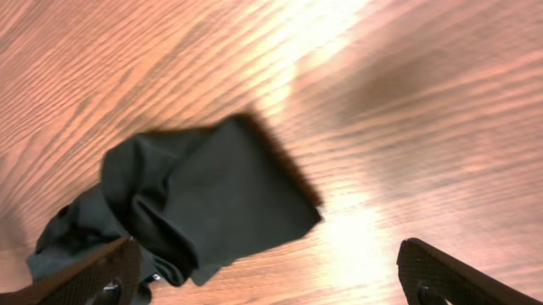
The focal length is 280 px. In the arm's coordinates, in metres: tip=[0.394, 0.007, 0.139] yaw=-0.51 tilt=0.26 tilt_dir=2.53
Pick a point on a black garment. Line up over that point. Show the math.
Black garment: at (197, 193)
Spot straight below the gripper: (316, 126)
Offset right in the image ≈ -0.103 m
Offset up in the image ≈ -0.067 m
Image right, in the arm's axes = (cos(yaw), sin(yaw)) = (cos(-0.51), sin(-0.51)) = (0.873, -0.488)
Image up, in the arm's axes = (-sin(yaw), cos(yaw)) = (0.488, 0.873)
Move = offset right × image right + offset up × image up = -0.103 × (0.873, -0.488) + (-0.067) × (0.488, 0.873) = (-0.123, -0.008) m
Target = tip + move = (0.394, 0.007) + (-0.123, -0.008) = (0.271, -0.001) m
Distance to move = √((-0.123)² + (-0.008)²) = 0.123 m
Already lined up (within 0.02 m)? 0.123 ≥ 0.02, so no
